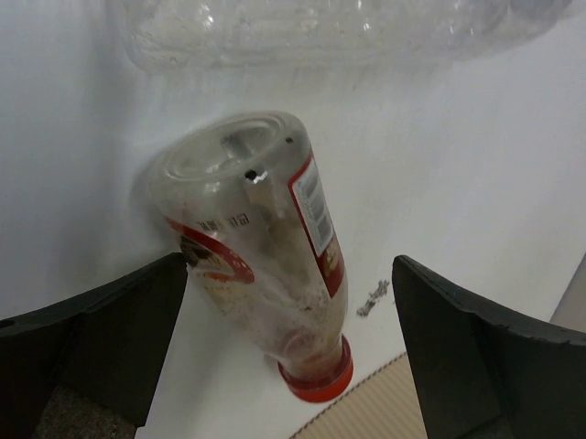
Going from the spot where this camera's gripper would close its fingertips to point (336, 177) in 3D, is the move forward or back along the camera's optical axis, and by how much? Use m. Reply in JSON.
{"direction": "forward", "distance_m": 0.038}

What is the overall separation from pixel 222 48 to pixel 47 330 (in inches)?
4.38

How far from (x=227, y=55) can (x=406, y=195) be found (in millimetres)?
132

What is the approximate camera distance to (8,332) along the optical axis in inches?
2.67

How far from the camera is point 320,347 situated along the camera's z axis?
0.511 ft

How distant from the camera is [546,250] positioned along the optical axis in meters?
0.348

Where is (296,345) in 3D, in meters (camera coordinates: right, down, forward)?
(-0.002, 0.054, 0.149)

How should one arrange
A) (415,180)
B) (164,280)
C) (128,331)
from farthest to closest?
1. (415,180)
2. (164,280)
3. (128,331)

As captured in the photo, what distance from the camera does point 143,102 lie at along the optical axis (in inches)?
5.12

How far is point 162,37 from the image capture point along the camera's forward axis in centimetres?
12.6

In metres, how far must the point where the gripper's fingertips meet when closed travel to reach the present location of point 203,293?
0.050

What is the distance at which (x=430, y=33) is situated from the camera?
184 mm

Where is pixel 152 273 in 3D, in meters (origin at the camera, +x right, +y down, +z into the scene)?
(-0.049, 0.019, 0.119)

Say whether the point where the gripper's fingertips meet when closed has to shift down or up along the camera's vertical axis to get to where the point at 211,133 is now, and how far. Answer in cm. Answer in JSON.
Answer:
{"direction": "up", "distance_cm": 5.0}

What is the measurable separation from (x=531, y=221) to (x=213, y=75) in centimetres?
30.0

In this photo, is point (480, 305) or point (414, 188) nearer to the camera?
point (480, 305)

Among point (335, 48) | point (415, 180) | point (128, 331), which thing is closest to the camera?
point (128, 331)

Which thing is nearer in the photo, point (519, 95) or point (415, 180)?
point (415, 180)

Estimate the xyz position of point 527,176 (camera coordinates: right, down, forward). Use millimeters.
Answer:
(180, -32, 282)

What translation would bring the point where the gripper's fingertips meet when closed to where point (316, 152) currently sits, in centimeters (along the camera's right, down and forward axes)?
(1.3, -5.1, 2.6)

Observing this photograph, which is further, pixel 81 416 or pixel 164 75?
pixel 164 75

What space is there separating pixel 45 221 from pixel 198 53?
8.3cm

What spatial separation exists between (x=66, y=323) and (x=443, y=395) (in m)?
0.094

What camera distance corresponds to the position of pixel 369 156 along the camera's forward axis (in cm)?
19.3

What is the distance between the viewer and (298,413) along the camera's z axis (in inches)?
9.58

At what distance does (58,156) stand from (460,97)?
206 mm

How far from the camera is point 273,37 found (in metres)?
0.145
